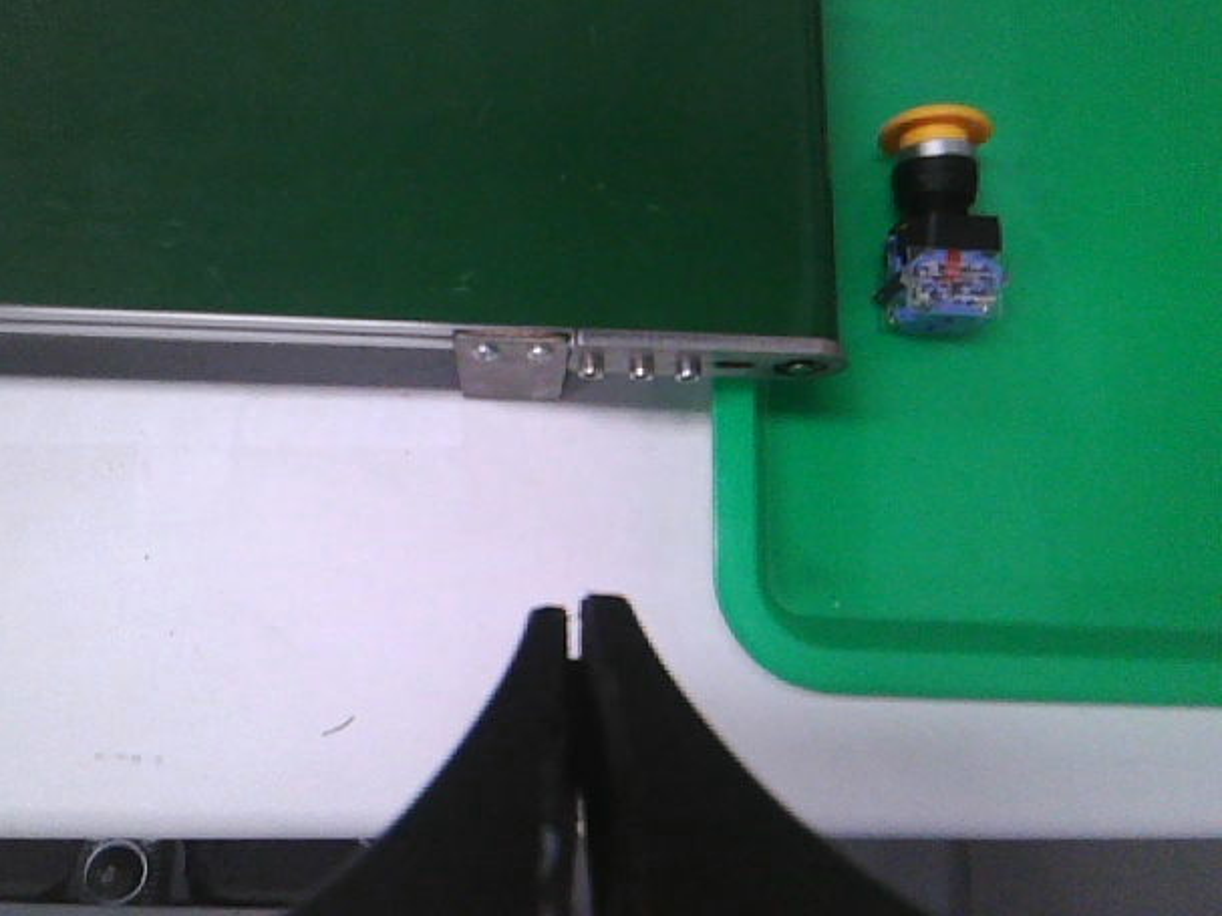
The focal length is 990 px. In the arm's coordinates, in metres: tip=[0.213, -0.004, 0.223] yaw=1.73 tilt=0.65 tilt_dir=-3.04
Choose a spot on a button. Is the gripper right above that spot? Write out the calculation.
Button: pixel (941, 226)
Going straight down, the gripper lands at: (565, 697)
Gap right in the image: about 0.128 m
Gap up in the image: about 0.151 m
Image right, in the arm's axes = (cos(yaw), sin(yaw)) = (cos(1.73), sin(1.73)) = (-0.159, 0.987)
Image up, in the arm's axes = (-sin(yaw), cos(yaw)) = (-0.987, -0.159)
Move = gap right * image right + gap up * image up = 0.128 * (-0.159, 0.987) + 0.151 * (-0.987, -0.159) = (-0.169, 0.102) m
Goal = tip + move = (0.213, -0.004) + (-0.169, 0.102) = (0.044, 0.098) m
Length of the move = sqrt((-0.169)^2 + 0.102^2) = 0.197 m
Lined up (within 0.02 m)? 0.197 >= 0.02, so no
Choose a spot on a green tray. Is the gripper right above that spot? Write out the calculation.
Green tray: pixel (981, 552)
Going straight down, the gripper lands at: (565, 697)
Gap right in the image: about 0.141 m
Gap up in the image: about 0.046 m
Image right, in the arm's axes = (cos(yaw), sin(yaw)) = (cos(1.73), sin(1.73)) = (-0.159, 0.987)
Image up, in the arm's axes = (-sin(yaw), cos(yaw)) = (-0.987, -0.159)
Move = gap right * image right + gap up * image up = 0.141 * (-0.159, 0.987) + 0.046 * (-0.987, -0.159) = (-0.068, 0.132) m
Goal = tip + move = (0.213, -0.004) + (-0.068, 0.132) = (0.145, 0.128) m
Length of the move = sqrt((-0.068)^2 + 0.132^2) = 0.148 m
Lined up (within 0.02 m)? 0.148 >= 0.02, so no
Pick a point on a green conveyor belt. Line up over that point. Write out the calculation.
Green conveyor belt: pixel (377, 131)
Going straight down, the gripper lands at: (565, 697)
Gap right in the image: about -0.054 m
Gap up in the image: about 0.158 m
Image right, in the arm's axes = (cos(yaw), sin(yaw)) = (cos(1.73), sin(1.73)) = (-0.159, 0.987)
Image up, in the arm's axes = (-sin(yaw), cos(yaw)) = (-0.987, -0.159)
Move = gap right * image right + gap up * image up = -0.054 * (-0.159, 0.987) + 0.158 * (-0.987, -0.159) = (-0.147, -0.078) m
Goal = tip + move = (0.213, -0.004) + (-0.147, -0.078) = (0.066, -0.082) m
Length of the move = sqrt((-0.147)^2 + (-0.078)^2) = 0.166 m
Lined up to begin with (within 0.02 m)? 0.166 >= 0.02, so no
